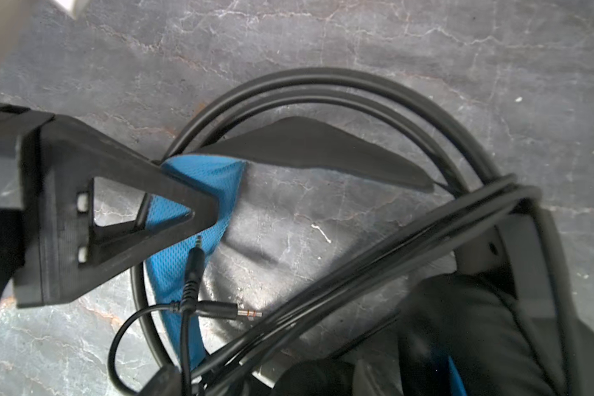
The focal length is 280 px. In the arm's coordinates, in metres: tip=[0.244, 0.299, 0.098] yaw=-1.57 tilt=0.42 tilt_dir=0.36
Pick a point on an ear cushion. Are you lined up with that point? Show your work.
Ear cushion: pixel (495, 357)
Spot straight below the gripper: (285, 289)
Gap right in the picture: about 0.073 m
Gap up in the picture: about 0.009 m (as if seen from straight overhead; perspective puts the point's pixel below the landing spot)
Picture right, in the arm's axes = (cos(yaw), sin(yaw)) = (cos(-1.57), sin(-1.57)) = (0.001, -1.000)
Picture up, in the arm's axes = (-sin(yaw), cos(yaw)) = (1.000, 0.001)
Move = gap right * picture right + gap up * picture up = 0.073 * (0.001, -1.000) + 0.009 * (1.000, 0.001) = (0.009, -0.073) m
Goal = tip + move = (0.244, 0.299) + (0.009, -0.073) = (0.253, 0.226) m
Length of the move = sqrt(0.009^2 + (-0.073)^2) = 0.074 m
Lined up (within 0.02 m)? 0.074 >= 0.02, so no
